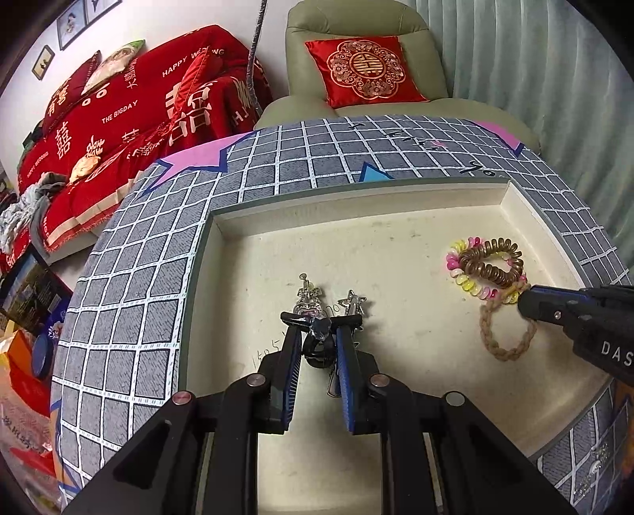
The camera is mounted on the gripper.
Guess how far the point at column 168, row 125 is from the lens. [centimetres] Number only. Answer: 80.6
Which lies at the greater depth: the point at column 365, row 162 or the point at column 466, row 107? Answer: point at column 466, row 107
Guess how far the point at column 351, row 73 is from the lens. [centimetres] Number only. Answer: 69.8
